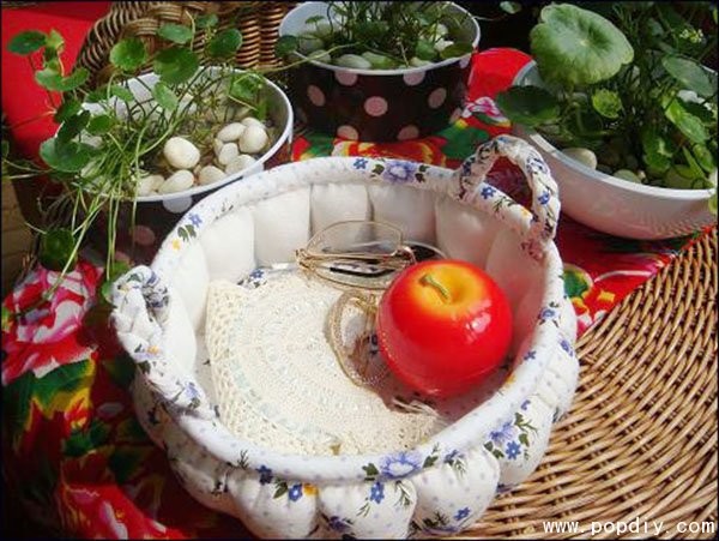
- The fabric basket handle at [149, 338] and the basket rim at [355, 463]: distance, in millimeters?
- approximately 129 millimetres
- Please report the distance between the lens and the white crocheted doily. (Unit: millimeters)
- approximately 683 millimetres
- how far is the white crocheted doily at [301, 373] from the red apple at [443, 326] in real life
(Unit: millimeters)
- approximately 103 millimetres
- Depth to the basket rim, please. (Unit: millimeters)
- approximately 561 millimetres
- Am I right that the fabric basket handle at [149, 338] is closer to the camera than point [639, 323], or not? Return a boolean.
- true
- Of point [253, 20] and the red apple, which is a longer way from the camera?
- point [253, 20]
